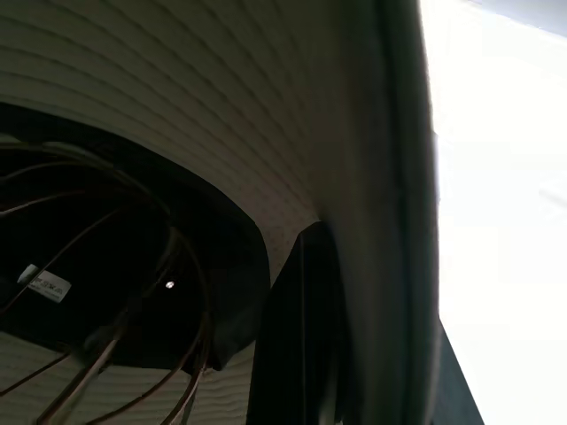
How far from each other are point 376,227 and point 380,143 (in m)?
0.02

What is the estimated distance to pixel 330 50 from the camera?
2.70 inches

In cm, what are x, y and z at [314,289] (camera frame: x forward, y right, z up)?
(6.9, 0.7, -1.5)

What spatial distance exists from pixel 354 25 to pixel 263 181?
0.197 feet

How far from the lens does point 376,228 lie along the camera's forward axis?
0.06 metres

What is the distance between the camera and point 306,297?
0.07m

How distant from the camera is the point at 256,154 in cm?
10.4

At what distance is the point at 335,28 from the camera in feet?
0.20

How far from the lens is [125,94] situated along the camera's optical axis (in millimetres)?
108

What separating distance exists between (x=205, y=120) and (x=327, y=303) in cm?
6.0

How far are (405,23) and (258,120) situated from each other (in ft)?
0.15

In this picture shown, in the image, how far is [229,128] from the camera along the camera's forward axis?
9.9cm

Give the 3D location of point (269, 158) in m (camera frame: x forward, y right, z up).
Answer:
(0.105, -0.003, 0.016)

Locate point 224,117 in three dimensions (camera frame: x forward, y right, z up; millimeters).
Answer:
(97, -15, 26)

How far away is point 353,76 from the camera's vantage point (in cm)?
6.2

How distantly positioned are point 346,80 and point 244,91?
0.03 metres

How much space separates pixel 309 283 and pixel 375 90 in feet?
0.12

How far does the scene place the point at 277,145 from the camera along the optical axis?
4.05 inches
